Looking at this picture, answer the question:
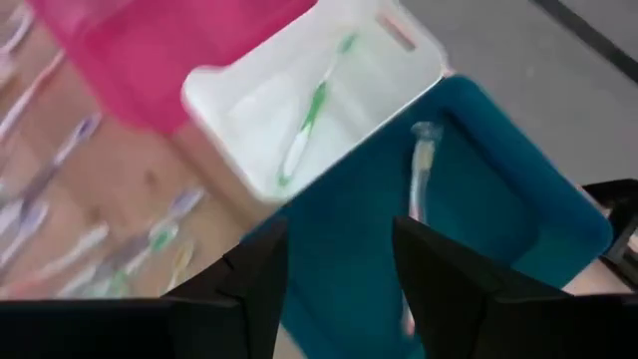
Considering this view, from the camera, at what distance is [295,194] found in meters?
0.319

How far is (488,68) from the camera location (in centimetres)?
119.2

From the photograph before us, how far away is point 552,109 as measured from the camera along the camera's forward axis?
114.8 cm

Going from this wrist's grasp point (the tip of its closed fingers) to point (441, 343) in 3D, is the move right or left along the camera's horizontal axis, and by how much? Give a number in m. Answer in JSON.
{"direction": "right", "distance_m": 0.019}

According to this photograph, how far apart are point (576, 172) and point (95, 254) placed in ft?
4.465

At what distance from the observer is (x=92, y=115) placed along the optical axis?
35.2 centimetres

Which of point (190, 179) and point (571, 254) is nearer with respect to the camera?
point (571, 254)

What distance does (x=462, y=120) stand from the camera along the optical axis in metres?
0.321

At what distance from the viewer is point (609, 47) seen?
1187 mm

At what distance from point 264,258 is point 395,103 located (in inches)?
11.62

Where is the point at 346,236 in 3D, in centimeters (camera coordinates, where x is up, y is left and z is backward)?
(-5.6, -2.8, -31.9)

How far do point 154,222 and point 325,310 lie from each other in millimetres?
191

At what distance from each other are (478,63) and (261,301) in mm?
1361

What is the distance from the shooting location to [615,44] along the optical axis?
118.6 centimetres

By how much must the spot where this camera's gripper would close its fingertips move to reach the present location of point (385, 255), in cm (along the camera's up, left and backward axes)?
(-5.5, -5.5, -20.5)

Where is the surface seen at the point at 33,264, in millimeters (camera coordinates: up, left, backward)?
(-85, 283, -319)

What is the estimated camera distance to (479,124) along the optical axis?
0.302 meters

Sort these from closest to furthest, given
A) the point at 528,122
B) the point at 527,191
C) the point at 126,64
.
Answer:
the point at 527,191 < the point at 126,64 < the point at 528,122

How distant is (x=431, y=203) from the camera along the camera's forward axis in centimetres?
32.3

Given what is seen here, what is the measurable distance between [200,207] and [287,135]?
0.116m

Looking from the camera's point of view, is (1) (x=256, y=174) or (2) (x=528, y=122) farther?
(2) (x=528, y=122)

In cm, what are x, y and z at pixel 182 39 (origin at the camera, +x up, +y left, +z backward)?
(16.0, 15.4, -36.8)

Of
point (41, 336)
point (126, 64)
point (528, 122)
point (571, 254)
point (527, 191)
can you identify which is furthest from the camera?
point (528, 122)

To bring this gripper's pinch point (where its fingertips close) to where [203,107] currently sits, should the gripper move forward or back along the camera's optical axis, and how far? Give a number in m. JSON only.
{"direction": "forward", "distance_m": 0.164}

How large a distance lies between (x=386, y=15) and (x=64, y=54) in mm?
359

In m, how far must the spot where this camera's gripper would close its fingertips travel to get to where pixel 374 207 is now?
0.219

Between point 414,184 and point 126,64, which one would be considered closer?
point 414,184
